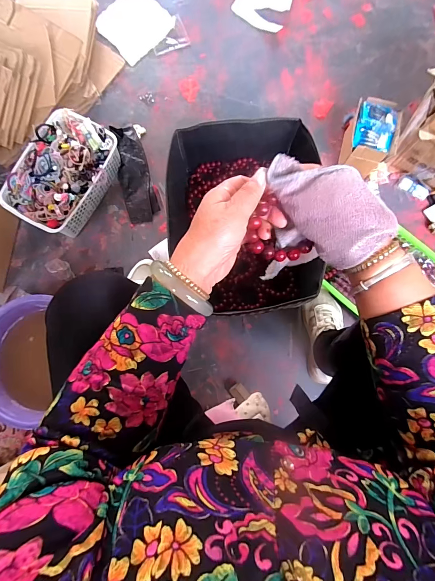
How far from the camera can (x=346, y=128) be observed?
0.88 metres

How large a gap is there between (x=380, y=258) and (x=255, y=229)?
12.0 centimetres

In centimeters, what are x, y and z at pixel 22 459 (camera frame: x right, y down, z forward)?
(-16.2, 14.0, 24.9)

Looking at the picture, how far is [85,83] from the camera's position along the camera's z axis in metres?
0.85

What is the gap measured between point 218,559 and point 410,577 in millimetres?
111

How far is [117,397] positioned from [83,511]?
0.273 ft

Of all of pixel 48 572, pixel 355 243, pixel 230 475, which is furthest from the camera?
pixel 355 243

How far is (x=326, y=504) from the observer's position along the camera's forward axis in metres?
0.22

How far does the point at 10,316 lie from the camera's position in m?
0.72

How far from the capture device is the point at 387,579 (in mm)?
170

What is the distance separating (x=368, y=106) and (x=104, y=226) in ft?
2.43

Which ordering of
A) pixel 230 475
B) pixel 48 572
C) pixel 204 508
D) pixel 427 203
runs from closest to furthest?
pixel 48 572 → pixel 204 508 → pixel 230 475 → pixel 427 203

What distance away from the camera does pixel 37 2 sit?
0.84 metres

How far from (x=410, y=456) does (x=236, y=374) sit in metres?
0.51

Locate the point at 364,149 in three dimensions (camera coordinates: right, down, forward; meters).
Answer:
(0.358, -0.344, 0.752)

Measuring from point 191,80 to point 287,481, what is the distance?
1.02 metres

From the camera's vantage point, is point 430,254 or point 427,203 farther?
point 427,203

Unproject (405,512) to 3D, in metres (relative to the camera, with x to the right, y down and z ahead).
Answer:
(0.136, 0.161, 0.222)

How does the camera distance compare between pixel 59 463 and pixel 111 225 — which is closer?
pixel 59 463

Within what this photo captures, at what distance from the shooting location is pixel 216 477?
0.23 m

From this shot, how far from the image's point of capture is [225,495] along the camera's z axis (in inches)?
8.54

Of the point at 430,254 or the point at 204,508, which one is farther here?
the point at 430,254

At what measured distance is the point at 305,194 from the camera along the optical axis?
285 millimetres
